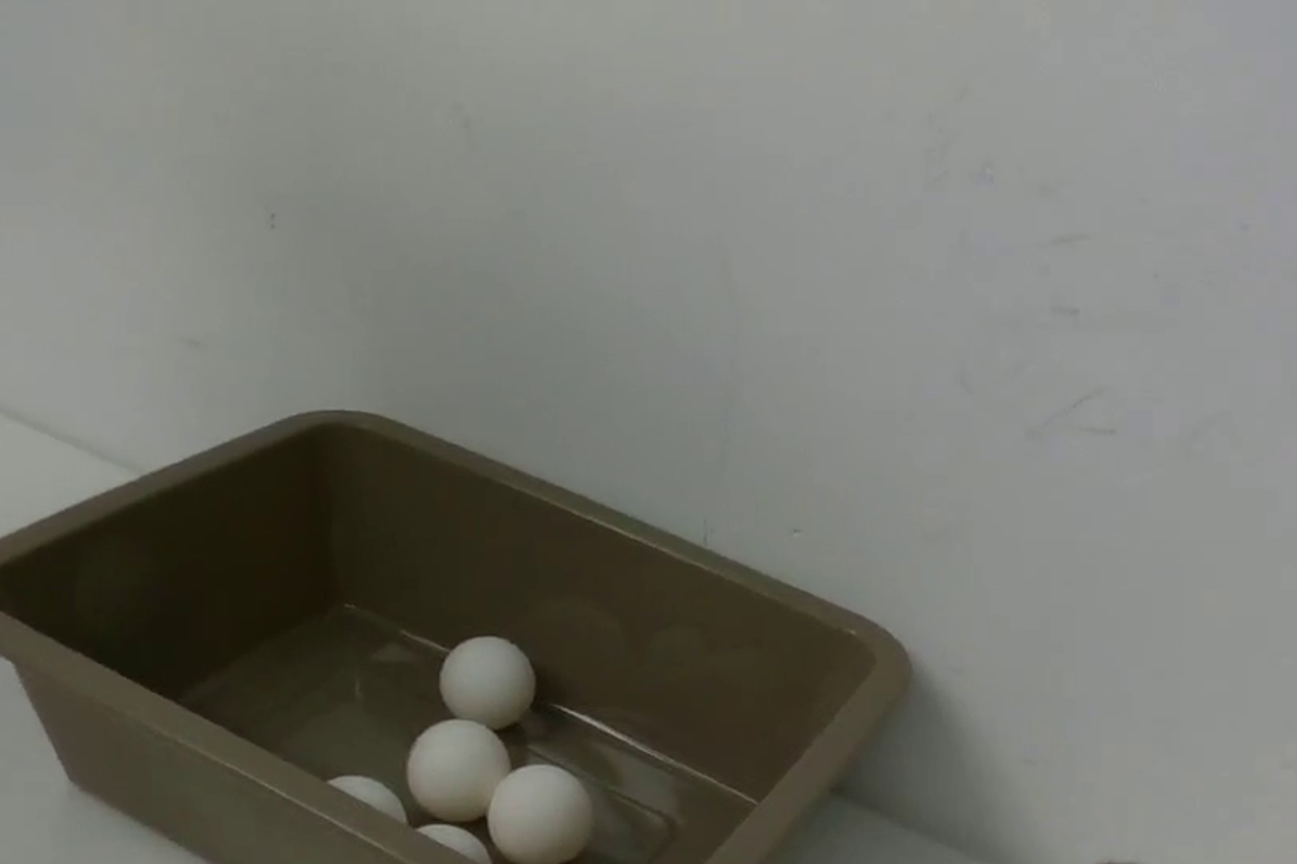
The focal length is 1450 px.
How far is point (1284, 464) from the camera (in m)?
0.50
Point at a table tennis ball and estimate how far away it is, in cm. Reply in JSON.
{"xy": [544, 799], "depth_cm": 55.1}
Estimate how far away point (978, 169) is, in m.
0.51
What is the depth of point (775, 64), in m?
0.54
